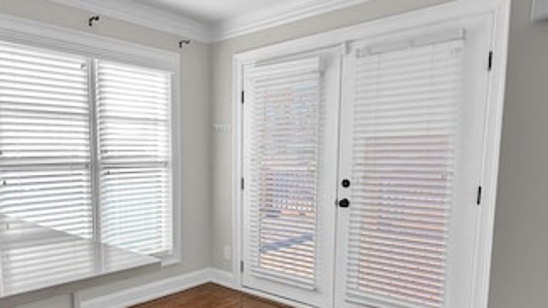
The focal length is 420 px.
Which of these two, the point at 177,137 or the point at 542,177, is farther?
the point at 177,137

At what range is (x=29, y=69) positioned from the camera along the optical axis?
2.65 metres

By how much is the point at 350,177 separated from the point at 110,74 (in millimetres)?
1956

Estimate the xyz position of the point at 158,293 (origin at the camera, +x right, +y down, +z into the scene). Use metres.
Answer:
(-1.03, 1.24, 3.50)

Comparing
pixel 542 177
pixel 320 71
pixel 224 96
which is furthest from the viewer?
pixel 224 96

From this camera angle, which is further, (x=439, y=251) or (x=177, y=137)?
(x=177, y=137)

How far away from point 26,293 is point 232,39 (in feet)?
11.1

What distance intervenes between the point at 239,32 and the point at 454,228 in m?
2.32

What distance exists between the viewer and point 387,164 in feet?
9.95

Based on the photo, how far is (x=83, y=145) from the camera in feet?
9.70

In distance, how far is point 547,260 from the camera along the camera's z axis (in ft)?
2.61

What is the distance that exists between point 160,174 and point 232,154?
0.70 meters

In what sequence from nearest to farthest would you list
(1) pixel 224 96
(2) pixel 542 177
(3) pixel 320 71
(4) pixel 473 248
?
(2) pixel 542 177 → (4) pixel 473 248 → (3) pixel 320 71 → (1) pixel 224 96

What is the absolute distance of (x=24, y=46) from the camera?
8.63 ft

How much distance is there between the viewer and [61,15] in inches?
113

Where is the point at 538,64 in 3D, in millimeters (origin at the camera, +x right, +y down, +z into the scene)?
(431, -141, 824)

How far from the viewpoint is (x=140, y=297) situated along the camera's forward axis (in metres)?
3.34

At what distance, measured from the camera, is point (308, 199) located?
11.3 feet

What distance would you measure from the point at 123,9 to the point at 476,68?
2442mm

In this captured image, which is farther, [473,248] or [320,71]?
[320,71]

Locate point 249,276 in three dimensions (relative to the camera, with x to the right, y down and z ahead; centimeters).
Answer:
(-24, 112, 375)

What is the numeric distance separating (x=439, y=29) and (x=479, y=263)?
145cm

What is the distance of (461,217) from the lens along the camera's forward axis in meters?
2.81
